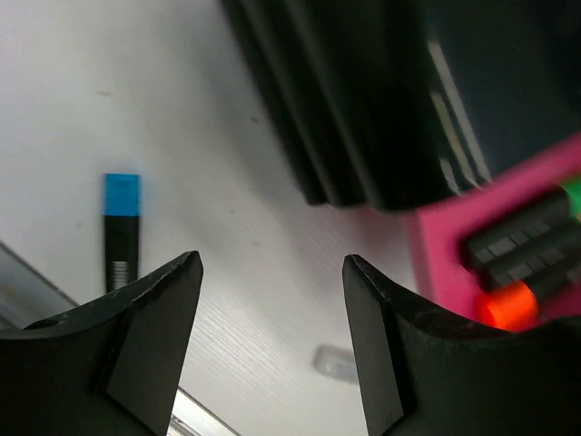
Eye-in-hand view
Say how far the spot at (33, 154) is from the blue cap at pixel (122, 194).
~72mm
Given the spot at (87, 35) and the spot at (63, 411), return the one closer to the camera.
The spot at (63, 411)
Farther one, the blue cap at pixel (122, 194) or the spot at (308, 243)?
The spot at (308, 243)
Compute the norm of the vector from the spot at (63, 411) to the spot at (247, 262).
~250mm
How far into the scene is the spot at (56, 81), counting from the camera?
~271mm
